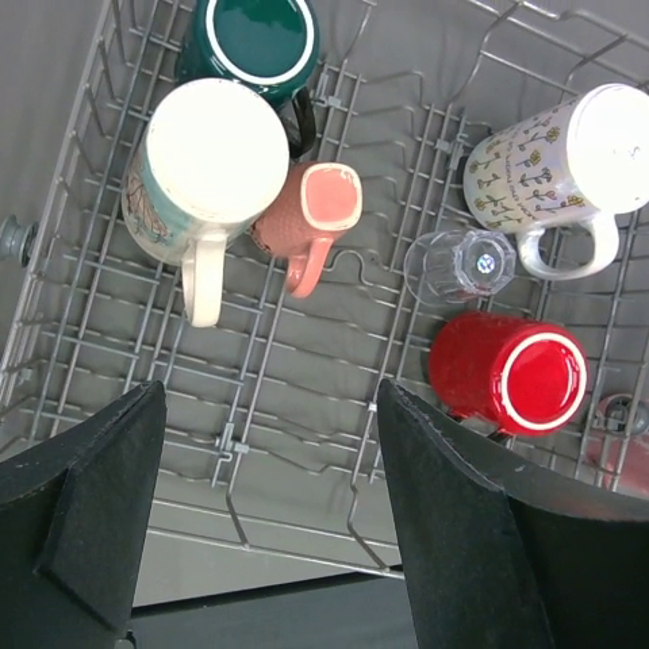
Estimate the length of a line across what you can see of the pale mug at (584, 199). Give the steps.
True span ≈ 11.6 cm
Endpoints: (544, 113), (613, 259)
Apparent span = sqrt((613 - 544)^2 + (259 - 113)^2) = 161 px
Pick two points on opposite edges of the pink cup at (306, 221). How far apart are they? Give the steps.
True span ≈ 7.9 cm
Endpoints: (283, 258), (343, 165)
Apparent span = sqrt((343 - 283)^2 + (258 - 165)^2) = 111 px
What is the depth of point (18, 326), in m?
0.30
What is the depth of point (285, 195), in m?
0.35
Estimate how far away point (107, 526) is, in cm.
9.9
